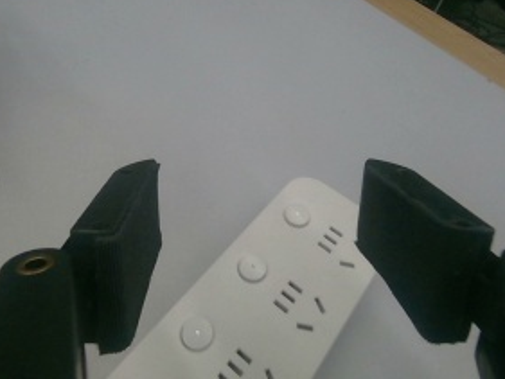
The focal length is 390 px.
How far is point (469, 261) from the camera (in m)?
0.07
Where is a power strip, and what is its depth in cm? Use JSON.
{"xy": [252, 326], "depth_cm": 18.2}
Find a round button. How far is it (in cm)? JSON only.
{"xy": [196, 333], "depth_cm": 17.7}
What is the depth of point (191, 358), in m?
0.17
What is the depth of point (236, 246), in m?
0.21
